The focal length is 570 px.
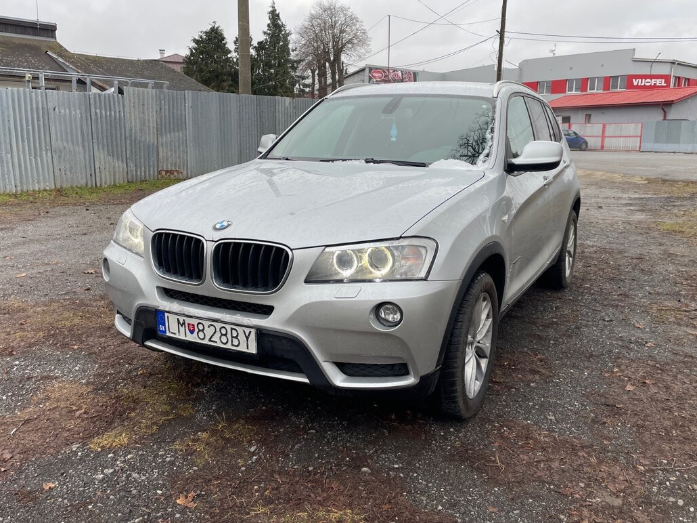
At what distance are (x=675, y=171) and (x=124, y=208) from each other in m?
17.7

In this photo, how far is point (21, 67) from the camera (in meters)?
25.7

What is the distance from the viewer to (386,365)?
242 cm

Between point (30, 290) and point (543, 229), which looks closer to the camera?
point (543, 229)

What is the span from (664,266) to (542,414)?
13.7 feet

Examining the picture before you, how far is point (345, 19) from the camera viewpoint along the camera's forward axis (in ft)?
169

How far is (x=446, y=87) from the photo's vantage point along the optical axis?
4.08 meters

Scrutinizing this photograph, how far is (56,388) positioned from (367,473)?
6.29ft

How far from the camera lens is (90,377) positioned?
341cm

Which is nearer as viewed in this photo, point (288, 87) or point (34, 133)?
point (34, 133)

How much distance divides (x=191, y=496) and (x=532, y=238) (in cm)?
261

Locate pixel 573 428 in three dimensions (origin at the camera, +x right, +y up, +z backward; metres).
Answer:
(1.14, -0.85, -2.90)

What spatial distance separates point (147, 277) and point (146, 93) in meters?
11.5

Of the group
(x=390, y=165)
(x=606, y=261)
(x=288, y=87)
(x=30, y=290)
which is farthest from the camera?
(x=288, y=87)

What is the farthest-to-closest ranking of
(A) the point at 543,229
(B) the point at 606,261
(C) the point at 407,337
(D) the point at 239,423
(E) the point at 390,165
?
(B) the point at 606,261 → (A) the point at 543,229 → (E) the point at 390,165 → (D) the point at 239,423 → (C) the point at 407,337

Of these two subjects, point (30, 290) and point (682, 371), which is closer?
point (682, 371)

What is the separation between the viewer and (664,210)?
34.9 ft

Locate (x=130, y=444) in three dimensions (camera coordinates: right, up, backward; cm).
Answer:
(-103, -86, -272)

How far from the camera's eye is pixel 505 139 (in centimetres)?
350

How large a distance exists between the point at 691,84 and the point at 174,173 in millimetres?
54140

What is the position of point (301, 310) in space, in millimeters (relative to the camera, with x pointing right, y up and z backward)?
(-194, -202, -2364)

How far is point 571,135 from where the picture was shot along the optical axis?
3465cm

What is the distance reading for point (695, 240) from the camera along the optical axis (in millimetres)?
7721
